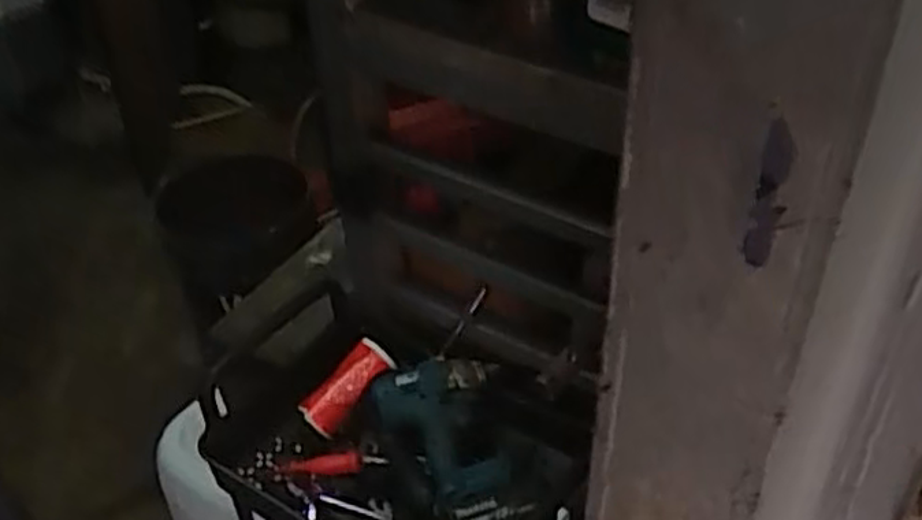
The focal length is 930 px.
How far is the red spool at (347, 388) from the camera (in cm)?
112.2
